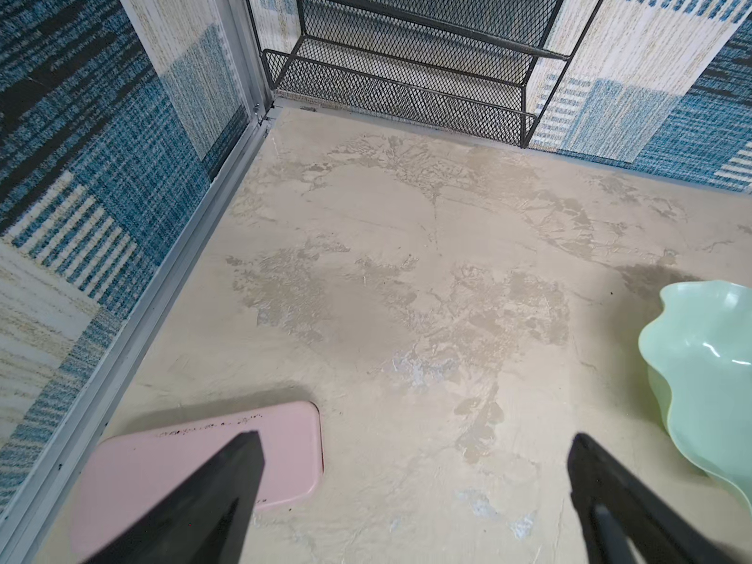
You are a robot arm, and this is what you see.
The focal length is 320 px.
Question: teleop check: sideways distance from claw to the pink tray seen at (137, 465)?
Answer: 7.8 in left

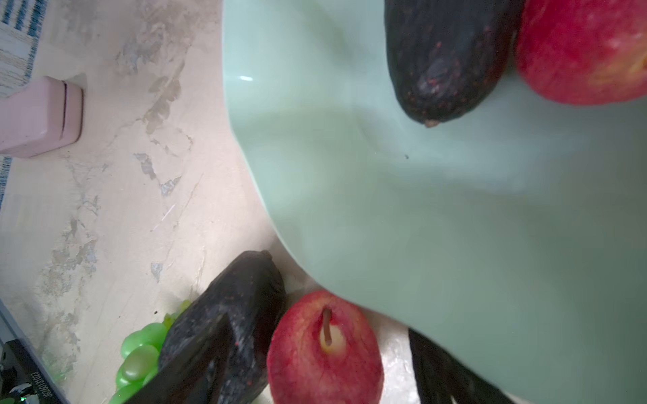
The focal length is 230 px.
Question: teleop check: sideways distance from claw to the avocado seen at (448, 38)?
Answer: 1.9 in right

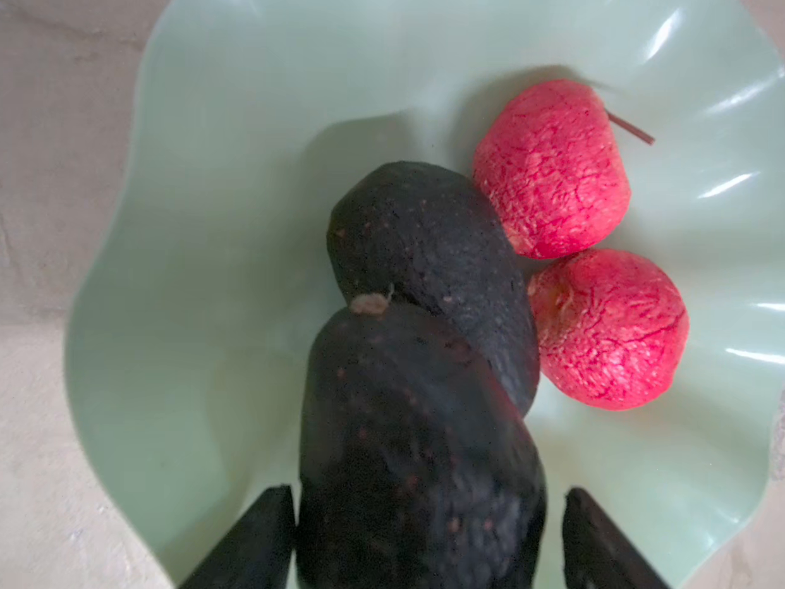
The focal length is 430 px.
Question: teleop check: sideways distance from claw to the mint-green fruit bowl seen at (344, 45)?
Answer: 0.8 in left

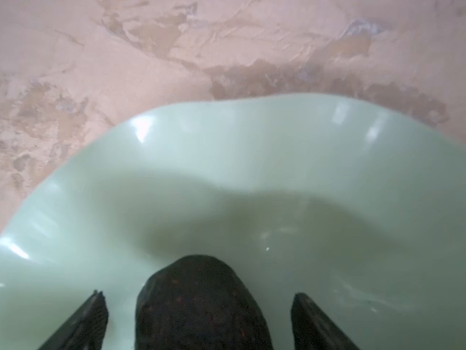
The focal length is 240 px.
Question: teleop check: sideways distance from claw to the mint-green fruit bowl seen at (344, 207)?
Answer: 2.3 in right

